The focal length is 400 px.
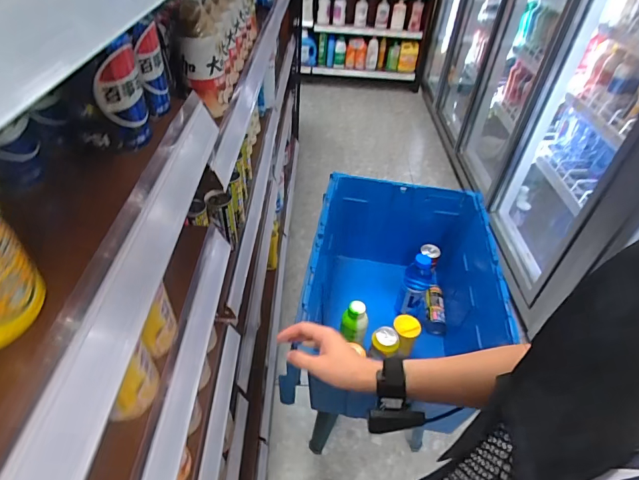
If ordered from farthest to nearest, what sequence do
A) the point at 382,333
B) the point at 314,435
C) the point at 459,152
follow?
the point at 459,152 > the point at 314,435 > the point at 382,333

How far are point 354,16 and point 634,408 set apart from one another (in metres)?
2.450

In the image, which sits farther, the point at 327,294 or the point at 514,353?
the point at 327,294

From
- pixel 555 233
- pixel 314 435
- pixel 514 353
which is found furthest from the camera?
pixel 555 233

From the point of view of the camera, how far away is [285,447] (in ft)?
4.086

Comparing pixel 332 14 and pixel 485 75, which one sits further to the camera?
pixel 332 14

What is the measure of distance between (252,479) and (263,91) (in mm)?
1145

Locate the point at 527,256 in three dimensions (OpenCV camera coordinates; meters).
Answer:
(0.814, 0.064, 1.574)

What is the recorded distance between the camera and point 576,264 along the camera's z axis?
49.34 inches

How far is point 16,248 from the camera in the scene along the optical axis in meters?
0.223

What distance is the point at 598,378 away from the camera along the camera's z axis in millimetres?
239

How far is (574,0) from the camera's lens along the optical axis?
1274 millimetres

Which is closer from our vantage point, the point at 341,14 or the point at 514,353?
the point at 514,353

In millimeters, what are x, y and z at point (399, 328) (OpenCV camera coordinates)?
(196, 216, 987)

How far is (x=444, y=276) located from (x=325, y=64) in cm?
194.4

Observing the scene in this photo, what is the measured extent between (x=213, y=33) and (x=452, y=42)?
75.67 inches

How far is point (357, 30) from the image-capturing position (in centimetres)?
233.6

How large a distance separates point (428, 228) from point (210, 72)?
29.78 inches

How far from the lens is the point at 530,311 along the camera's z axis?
4.847 feet

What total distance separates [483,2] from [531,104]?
70.6 cm

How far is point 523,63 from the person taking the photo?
1716 mm

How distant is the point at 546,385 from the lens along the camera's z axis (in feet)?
0.888

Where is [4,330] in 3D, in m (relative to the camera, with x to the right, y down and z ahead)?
(-0.173, 0.050, 0.222)
